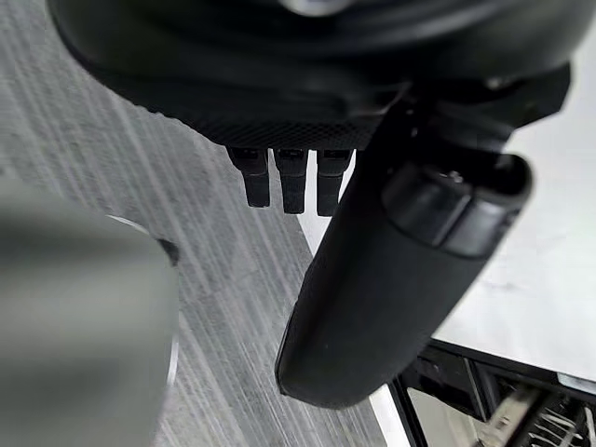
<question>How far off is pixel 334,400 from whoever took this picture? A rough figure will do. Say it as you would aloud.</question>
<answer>sixty-seven millimetres</answer>
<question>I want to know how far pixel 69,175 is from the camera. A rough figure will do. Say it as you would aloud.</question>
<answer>four hundred ninety-one millimetres</answer>
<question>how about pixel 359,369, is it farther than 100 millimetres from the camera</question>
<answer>no</answer>
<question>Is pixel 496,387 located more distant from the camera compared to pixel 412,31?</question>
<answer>yes</answer>
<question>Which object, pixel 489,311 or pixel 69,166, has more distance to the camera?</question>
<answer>pixel 69,166</answer>
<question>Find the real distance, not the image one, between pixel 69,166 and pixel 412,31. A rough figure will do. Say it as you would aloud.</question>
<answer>six hundred forty-six millimetres</answer>
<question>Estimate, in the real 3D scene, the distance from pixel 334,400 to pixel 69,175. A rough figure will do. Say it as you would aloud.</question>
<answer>six hundred twenty-eight millimetres</answer>
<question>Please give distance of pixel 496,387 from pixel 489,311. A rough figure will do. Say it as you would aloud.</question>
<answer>one hundred forty-one millimetres</answer>
